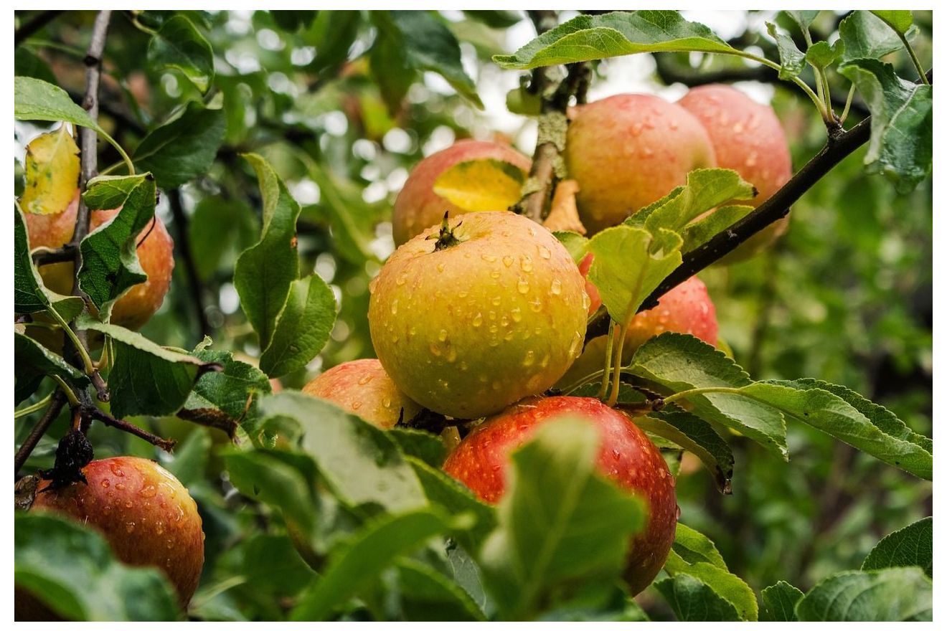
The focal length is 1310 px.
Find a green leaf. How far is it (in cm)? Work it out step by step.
Location: (615, 39)
Opposite edges: (493, 56), (728, 44)
Span in pixels = √((728 − 493)² + (56 − 44)²) = 235 px
Real span ≈ 8.1 cm
Depth = focal length × real span / span in pixels = 1310 × 8.1 / 235 = 45.2 cm
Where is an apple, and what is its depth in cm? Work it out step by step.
Location: (611, 462)
Opposite edges: (480, 425), (675, 510)
Span in pixels = √((675 − 480)² + (510 − 425)²) = 213 px
Real span ≈ 6.7 cm
Depth = focal length × real span / span in pixels = 1310 × 6.7 / 213 = 41.2 cm
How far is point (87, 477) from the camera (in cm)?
43.2
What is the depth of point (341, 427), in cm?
35.2
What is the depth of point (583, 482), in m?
0.31
